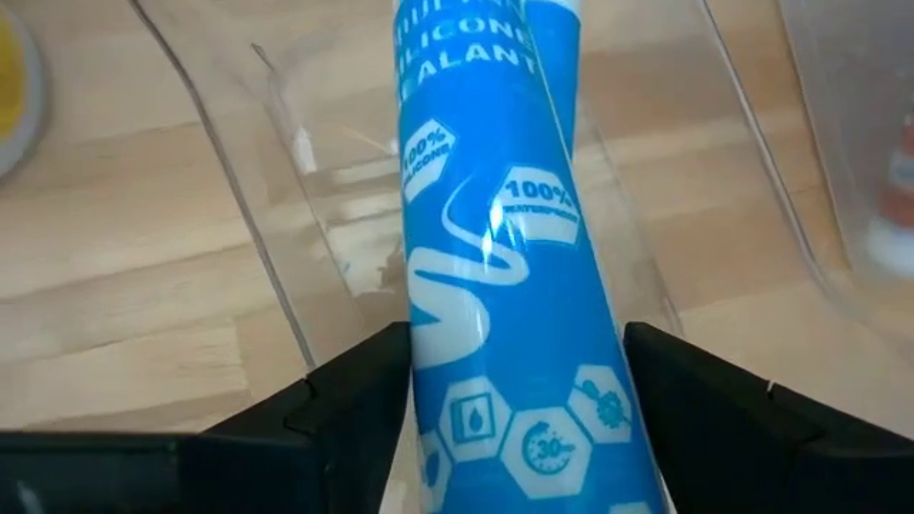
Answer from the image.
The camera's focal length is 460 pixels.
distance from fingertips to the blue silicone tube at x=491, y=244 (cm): 2.6
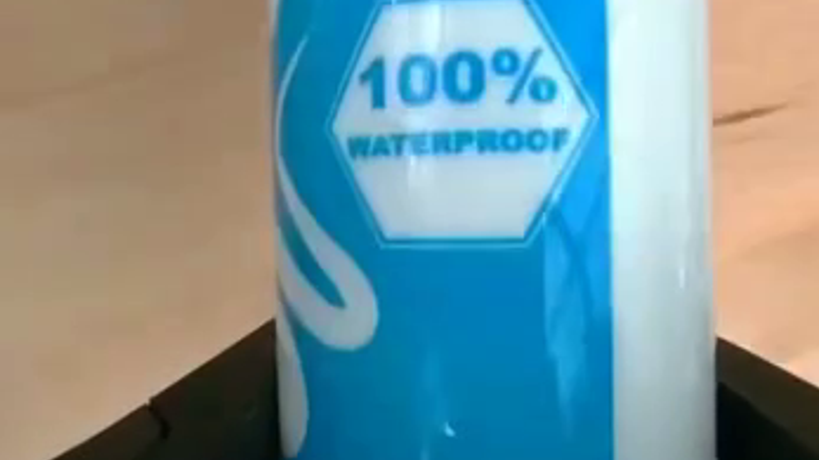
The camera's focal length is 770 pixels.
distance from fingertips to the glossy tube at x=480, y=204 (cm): 5.0
